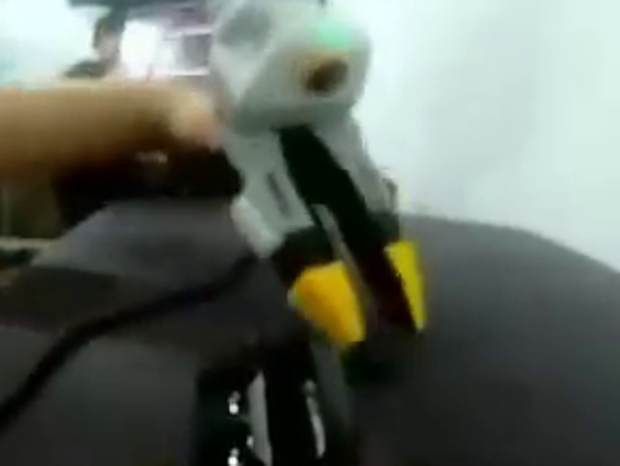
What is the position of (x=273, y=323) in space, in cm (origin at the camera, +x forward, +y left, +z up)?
(25.4, 2.0, -5.1)

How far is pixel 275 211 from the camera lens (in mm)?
226

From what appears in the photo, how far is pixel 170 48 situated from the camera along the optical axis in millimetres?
834

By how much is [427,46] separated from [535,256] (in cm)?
82.4

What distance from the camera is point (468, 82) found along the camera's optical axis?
0.992m

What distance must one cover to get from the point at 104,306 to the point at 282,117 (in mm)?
150

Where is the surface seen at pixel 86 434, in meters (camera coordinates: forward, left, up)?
(0.133, 0.076, -0.070)

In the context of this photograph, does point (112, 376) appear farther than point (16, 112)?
No

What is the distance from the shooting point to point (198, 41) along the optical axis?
0.808 m

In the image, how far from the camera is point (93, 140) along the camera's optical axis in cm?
29.5

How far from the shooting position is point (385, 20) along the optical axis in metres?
1.440

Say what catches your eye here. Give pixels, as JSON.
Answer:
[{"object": "white wall", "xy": [614, 59]}, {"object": "dark cable", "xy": [16, 400]}]

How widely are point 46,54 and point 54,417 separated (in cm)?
282.2

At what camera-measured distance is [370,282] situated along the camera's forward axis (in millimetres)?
250

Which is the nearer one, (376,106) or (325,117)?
(325,117)

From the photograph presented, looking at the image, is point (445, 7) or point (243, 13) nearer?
point (243, 13)

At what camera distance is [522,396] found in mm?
199

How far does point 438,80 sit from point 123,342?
1.122 metres
